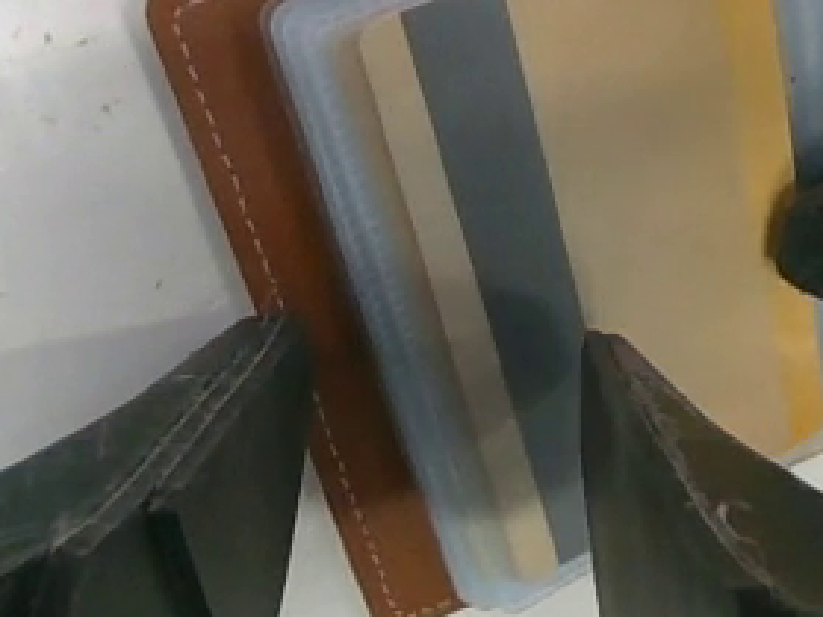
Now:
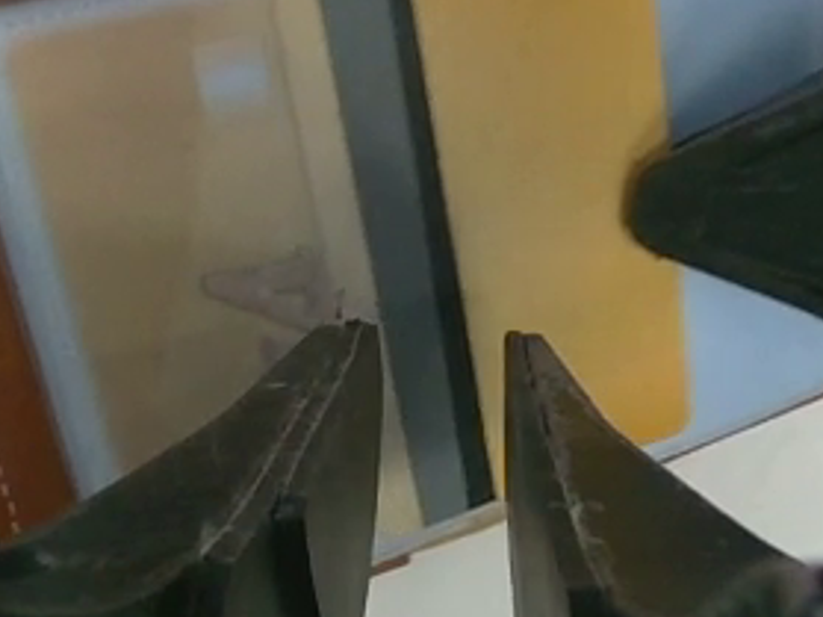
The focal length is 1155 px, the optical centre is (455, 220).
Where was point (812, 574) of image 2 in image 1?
on the gripper
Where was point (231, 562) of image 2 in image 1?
on the gripper
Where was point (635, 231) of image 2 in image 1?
moved
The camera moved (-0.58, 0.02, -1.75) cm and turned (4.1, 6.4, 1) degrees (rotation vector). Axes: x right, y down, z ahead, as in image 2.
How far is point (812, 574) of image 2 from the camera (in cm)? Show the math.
In image 1: it moves with the camera, so can't triangulate
Estimated depth ~ 3.3 cm
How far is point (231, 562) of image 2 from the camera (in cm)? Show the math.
In image 1: it moves with the camera, so can't triangulate
Estimated depth ~ 7.3 cm
